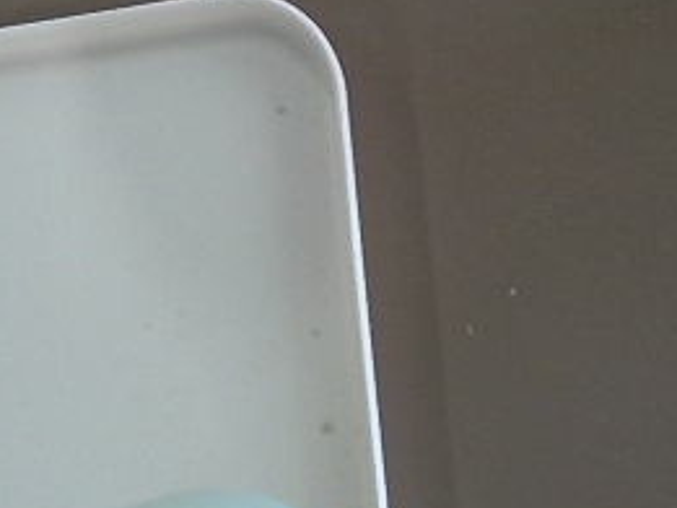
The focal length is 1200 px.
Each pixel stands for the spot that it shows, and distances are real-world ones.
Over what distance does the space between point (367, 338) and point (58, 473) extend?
11.0 centimetres

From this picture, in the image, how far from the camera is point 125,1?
372mm

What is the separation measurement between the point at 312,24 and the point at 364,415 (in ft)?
0.377

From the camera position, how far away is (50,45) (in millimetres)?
376

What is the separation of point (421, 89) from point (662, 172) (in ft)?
0.234

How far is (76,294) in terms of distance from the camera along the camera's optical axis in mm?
378

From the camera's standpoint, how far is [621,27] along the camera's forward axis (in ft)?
1.082

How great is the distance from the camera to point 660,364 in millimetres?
331

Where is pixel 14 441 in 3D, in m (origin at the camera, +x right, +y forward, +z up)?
(-0.103, 0.385, -0.059)

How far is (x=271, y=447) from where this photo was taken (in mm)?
361

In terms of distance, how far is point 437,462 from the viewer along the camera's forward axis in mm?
349

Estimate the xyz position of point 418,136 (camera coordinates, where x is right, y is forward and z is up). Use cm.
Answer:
(2.3, 34.7, 3.4)

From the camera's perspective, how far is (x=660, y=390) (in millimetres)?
331

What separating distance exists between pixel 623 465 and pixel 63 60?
208mm

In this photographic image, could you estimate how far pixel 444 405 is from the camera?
34.8 cm

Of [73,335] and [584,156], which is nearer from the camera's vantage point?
[584,156]

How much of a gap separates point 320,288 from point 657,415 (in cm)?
10.0

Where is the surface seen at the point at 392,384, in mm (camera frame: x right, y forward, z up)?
(16, 352, -38)

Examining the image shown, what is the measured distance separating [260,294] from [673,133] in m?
0.127

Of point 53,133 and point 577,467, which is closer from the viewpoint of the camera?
point 577,467
